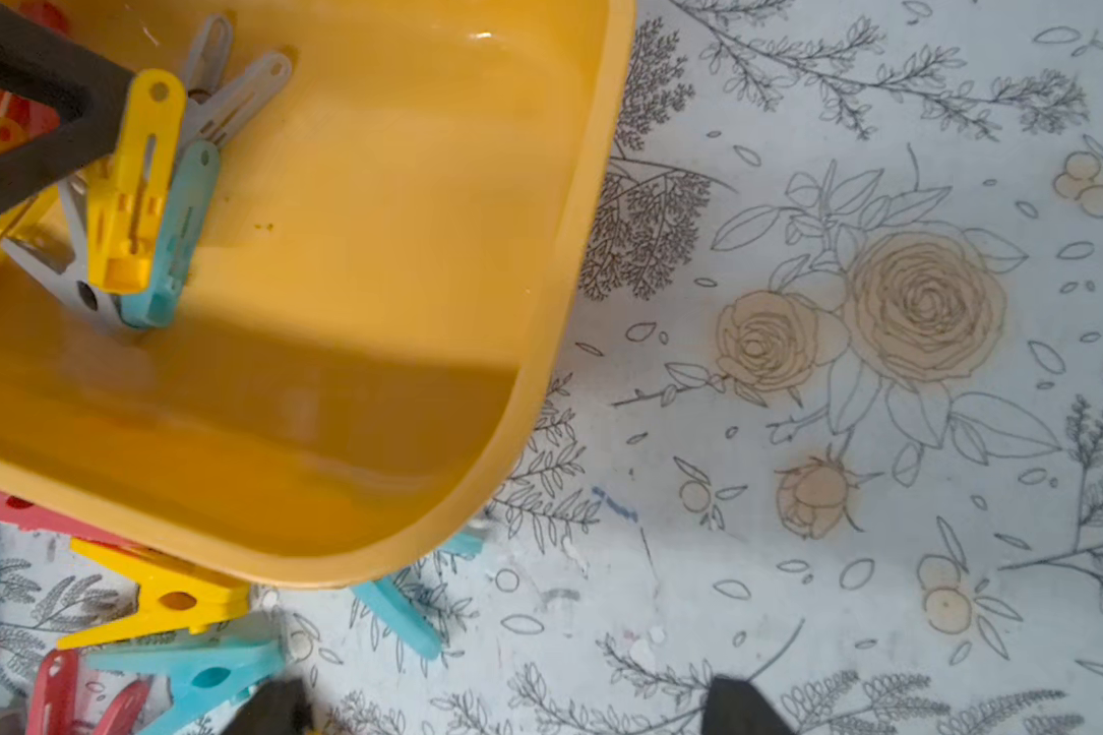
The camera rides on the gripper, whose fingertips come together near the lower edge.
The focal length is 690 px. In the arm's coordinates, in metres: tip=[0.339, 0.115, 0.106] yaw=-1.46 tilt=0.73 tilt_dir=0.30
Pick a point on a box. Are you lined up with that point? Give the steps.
Box: pixel (608, 67)
Going straight down, the gripper lands at: (565, 621)
Offset right in the picture ≈ 0.017 m
Offset up in the picture ≈ 0.109 m
Picture right, in the arm's axes = (cos(yaw), sin(yaw)) = (cos(-1.46), sin(-1.46)) = (0.111, -0.994)
Picture up, in the arm's axes = (-sin(yaw), cos(yaw)) = (0.994, 0.111)
Move = offset right × picture right + offset up × picture up = 0.017 × (0.111, -0.994) + 0.109 × (0.994, 0.111) = (0.110, -0.005) m
Target = tip + move = (0.339, 0.115) + (0.110, -0.005) = (0.449, 0.110) m
Length of the move = √(0.110² + (-0.005)²) = 0.110 m
Lined up (within 0.02 m)? 0.110 ≥ 0.02, so no
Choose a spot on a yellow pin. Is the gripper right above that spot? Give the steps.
Yellow pin: pixel (139, 183)
Going straight down, the gripper lands at: (565, 621)
Offset right in the picture ≈ -0.122 m
Offset up in the picture ≈ 0.115 m
Picture right, in the arm's axes = (cos(yaw), sin(yaw)) = (cos(-1.46), sin(-1.46)) = (0.111, -0.994)
Picture up, in the arm's axes = (-sin(yaw), cos(yaw)) = (0.994, 0.111)
Move = offset right × picture right + offset up × picture up = -0.122 × (0.111, -0.994) + 0.115 × (0.994, 0.111) = (0.101, 0.134) m
Target = tip + move = (0.339, 0.115) + (0.101, 0.134) = (0.440, 0.249) m
Length of the move = √(0.101² + 0.134²) = 0.168 m
Lined up (within 0.02 m)? 0.168 ≥ 0.02, so no
